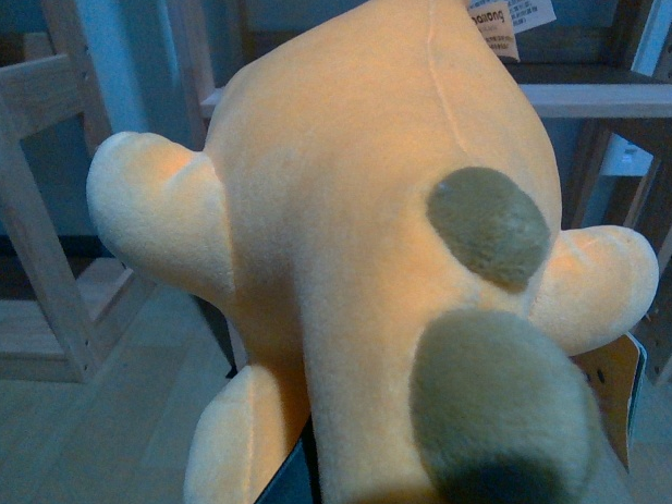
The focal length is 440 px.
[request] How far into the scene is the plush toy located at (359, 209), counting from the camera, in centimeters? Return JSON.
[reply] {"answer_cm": 7.0}
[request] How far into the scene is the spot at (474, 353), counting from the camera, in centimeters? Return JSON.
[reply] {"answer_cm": 5.2}
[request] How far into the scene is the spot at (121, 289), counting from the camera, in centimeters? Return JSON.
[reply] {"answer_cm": 93.0}
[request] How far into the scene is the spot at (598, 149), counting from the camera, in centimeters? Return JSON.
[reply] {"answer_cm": 84.4}
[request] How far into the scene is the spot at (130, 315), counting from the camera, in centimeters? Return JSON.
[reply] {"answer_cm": 96.4}
